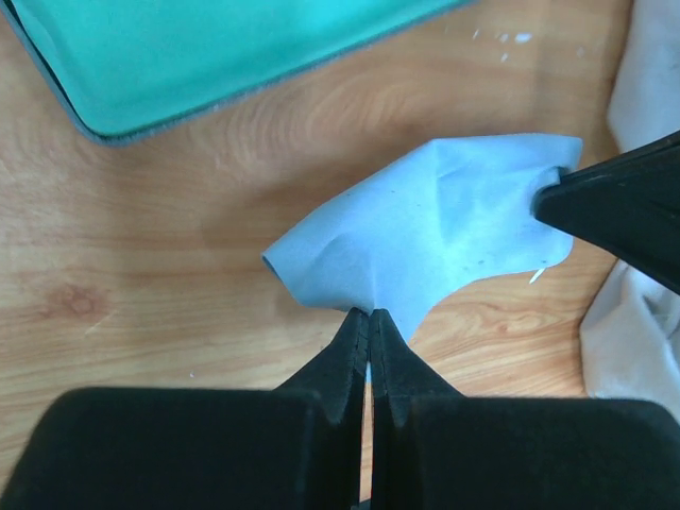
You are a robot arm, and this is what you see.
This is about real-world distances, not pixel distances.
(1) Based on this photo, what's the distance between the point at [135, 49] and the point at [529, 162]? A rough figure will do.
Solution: About 133 millimeters.
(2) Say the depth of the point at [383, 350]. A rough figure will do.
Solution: About 104 millimeters.
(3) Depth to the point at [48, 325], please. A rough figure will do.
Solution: About 142 millimeters.
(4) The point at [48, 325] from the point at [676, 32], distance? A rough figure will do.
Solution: About 272 millimeters.
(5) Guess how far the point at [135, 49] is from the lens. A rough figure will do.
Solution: About 134 millimeters.
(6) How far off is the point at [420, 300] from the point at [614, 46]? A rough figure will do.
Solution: About 170 millimeters.
